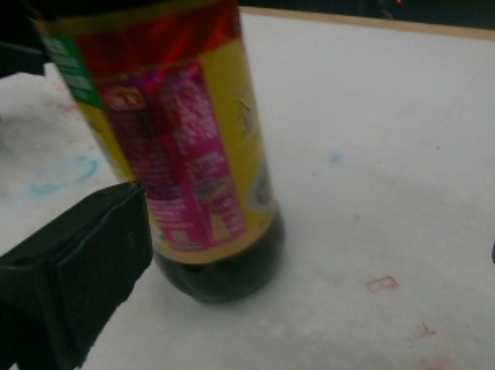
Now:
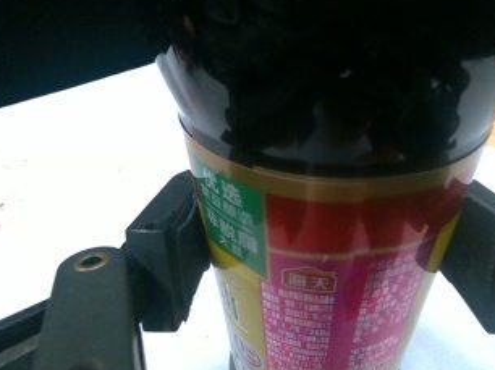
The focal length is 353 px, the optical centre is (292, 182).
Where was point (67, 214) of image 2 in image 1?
hidden
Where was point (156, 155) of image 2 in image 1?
hidden
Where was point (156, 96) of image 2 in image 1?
hidden
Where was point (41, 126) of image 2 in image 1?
hidden
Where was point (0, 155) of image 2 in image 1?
hidden
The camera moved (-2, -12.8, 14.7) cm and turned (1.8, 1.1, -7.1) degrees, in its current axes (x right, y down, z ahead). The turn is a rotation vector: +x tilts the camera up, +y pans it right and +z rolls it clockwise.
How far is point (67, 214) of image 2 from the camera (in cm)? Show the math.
Match in image 1: hidden, so can't triangulate
Depth: about 23.2 cm
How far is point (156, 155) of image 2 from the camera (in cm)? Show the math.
Match in image 1: hidden, so can't triangulate
Depth: about 28.8 cm
